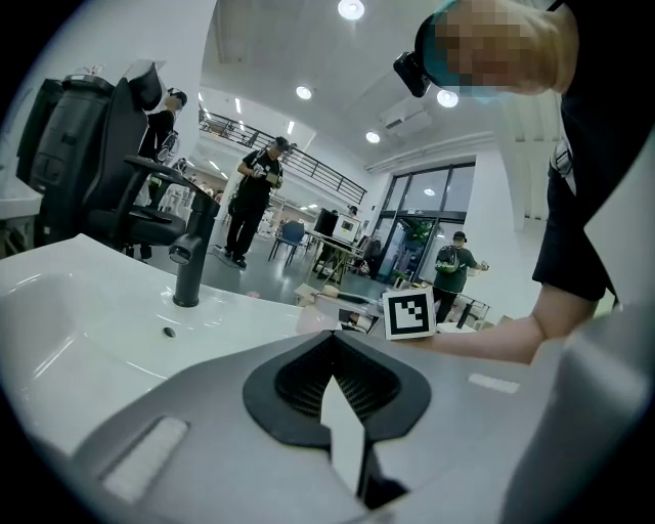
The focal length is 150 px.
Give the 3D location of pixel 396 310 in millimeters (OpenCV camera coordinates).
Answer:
(90, 71, 193)

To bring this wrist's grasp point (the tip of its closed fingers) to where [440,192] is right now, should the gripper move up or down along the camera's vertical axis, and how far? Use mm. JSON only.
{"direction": "up", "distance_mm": 2044}

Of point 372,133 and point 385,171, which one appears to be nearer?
point 372,133

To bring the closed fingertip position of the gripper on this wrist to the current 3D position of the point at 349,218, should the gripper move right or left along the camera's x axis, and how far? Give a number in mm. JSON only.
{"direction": "right", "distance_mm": 343}

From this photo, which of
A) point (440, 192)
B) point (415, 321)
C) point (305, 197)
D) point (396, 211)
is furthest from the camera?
point (305, 197)

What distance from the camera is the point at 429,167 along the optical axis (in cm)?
423.8

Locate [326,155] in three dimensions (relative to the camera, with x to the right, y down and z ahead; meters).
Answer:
(-0.108, -4.351, 5.800)

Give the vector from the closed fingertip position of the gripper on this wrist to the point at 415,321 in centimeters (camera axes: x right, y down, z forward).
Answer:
(10.5, 3.1, 7.1)

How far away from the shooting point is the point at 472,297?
7.696 ft

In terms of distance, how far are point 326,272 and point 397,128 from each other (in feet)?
17.634

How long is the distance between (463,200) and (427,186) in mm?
1425

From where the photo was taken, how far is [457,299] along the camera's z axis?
236.9 centimetres

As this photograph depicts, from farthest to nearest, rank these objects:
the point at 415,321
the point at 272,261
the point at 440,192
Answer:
the point at 440,192 → the point at 272,261 → the point at 415,321

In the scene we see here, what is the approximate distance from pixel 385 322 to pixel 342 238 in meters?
2.507

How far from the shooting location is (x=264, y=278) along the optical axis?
172.0 cm

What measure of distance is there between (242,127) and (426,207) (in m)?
7.243

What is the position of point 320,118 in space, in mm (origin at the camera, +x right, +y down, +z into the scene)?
(-331, -5333, 4680)

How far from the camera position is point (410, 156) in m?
4.432

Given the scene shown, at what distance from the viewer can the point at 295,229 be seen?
2.683 metres

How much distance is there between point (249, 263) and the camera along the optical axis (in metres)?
1.983

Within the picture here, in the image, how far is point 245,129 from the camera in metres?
4.410

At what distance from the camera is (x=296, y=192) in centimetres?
581.7

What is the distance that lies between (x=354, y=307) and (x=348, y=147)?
24.449 feet

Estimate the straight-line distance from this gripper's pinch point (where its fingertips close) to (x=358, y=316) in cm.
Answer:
13.3

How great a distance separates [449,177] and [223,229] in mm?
6518

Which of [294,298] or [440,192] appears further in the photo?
[440,192]

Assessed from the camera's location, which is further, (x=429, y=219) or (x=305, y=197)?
(x=305, y=197)
